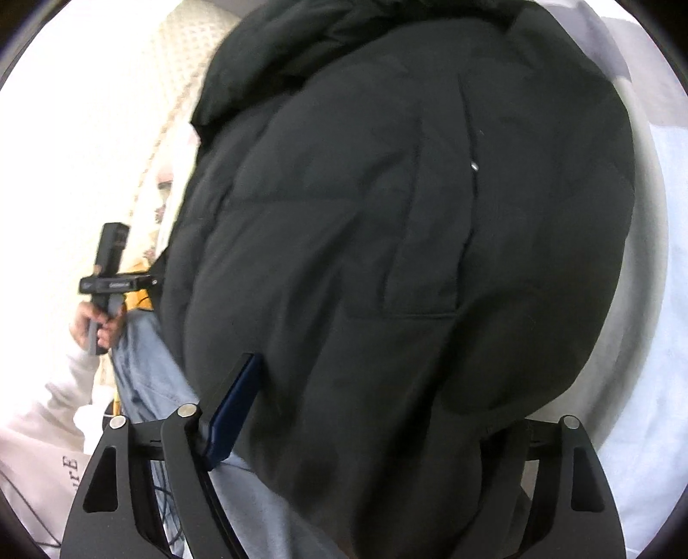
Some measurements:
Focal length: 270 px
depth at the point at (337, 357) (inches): 4.3
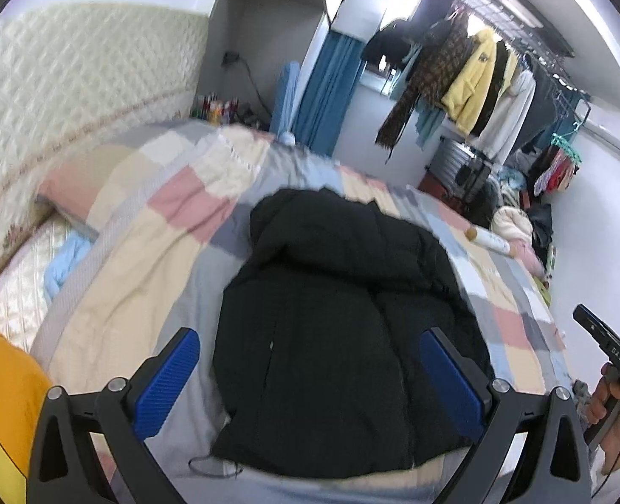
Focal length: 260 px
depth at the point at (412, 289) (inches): 21.1
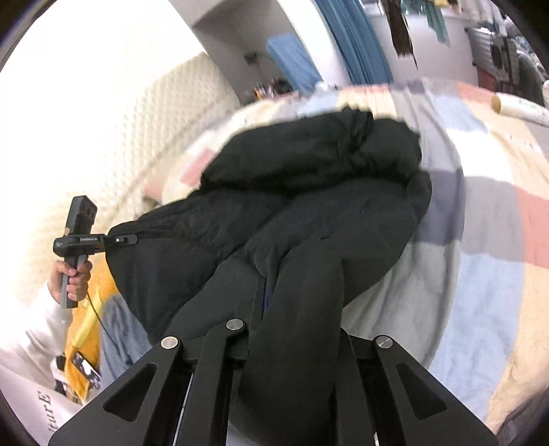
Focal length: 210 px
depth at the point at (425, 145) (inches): 14.5
